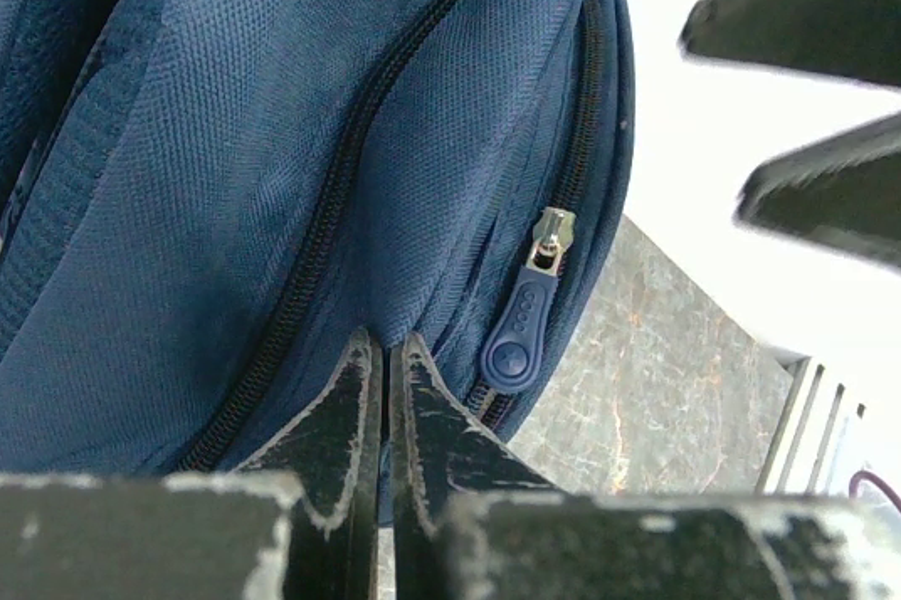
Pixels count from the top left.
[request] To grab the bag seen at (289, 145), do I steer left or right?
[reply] left
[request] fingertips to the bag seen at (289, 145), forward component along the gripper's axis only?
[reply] 1.9cm
